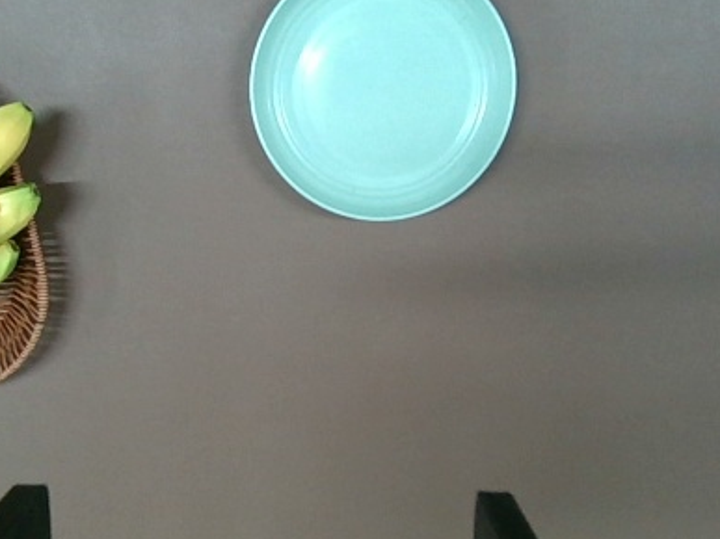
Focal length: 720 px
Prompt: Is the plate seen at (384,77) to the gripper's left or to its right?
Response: right

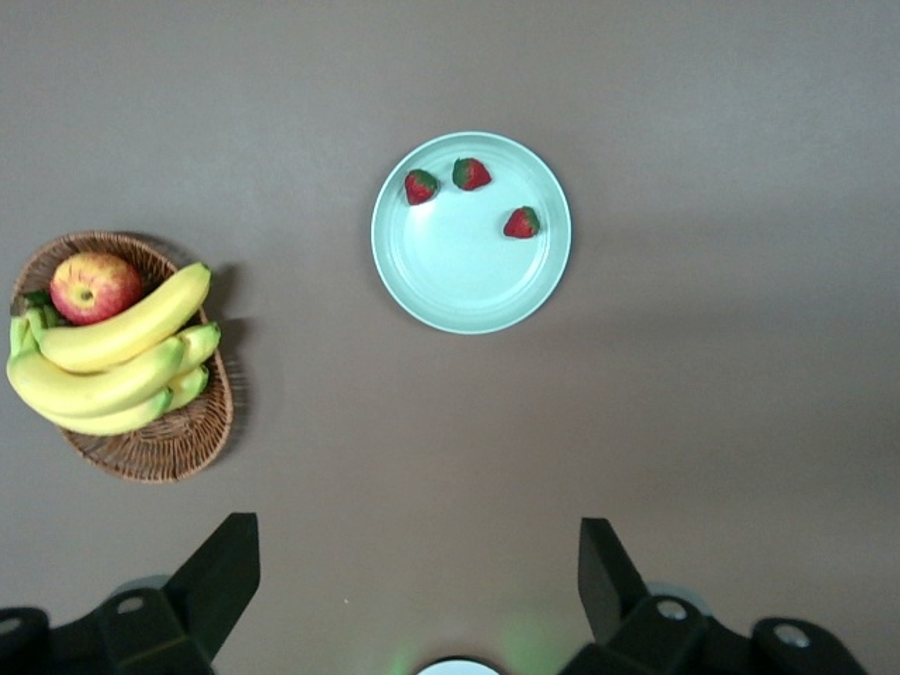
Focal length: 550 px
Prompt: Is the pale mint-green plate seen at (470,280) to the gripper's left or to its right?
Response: right

